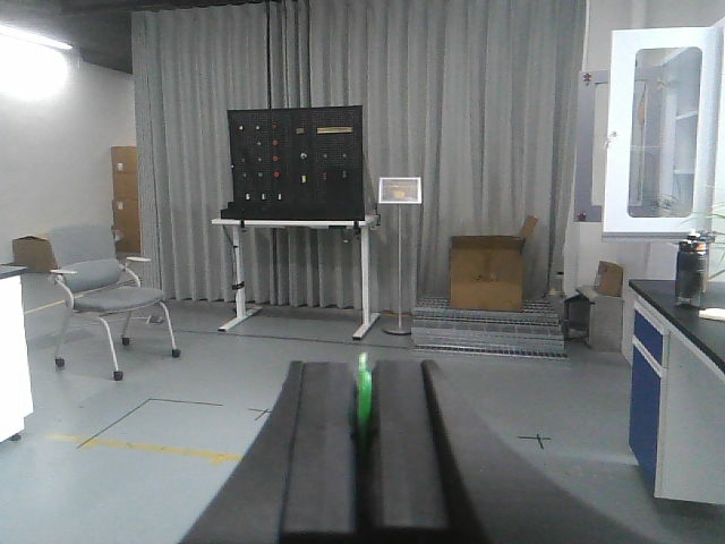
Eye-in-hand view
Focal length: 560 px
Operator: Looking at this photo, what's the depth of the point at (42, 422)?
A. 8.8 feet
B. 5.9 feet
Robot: A
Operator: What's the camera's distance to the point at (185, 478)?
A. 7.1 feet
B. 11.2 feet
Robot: A
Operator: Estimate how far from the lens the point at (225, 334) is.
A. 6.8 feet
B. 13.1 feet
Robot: B
